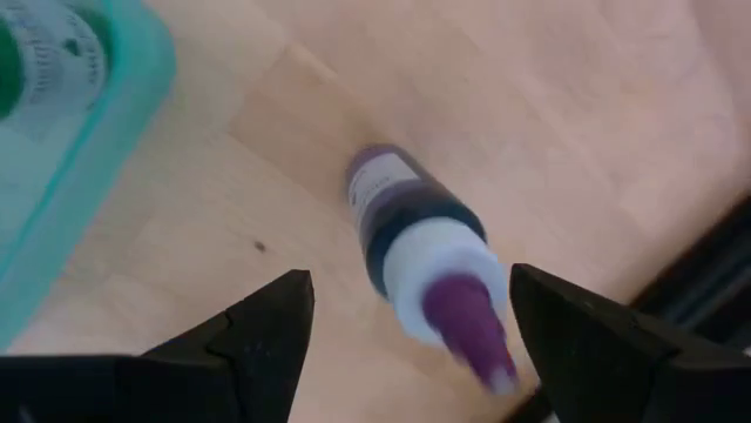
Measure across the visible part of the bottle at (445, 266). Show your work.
Real size ≈ 2.7 cm
Endpoints: (384, 297), (486, 246)
Size in pixels = √((486 - 384)² + (297 - 246)²) = 114 px
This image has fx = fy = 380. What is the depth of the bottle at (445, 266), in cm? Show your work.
Depth = focal length × real size / size in pixels = 380 × 2.7 / 114 = 9.0 cm
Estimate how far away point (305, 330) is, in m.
0.093
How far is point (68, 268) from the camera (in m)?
0.166
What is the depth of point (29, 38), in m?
0.085
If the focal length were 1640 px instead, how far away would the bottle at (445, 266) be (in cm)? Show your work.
Depth = focal length × real size / size in pixels = 1640 × 2.7 / 114 = 38.8 cm
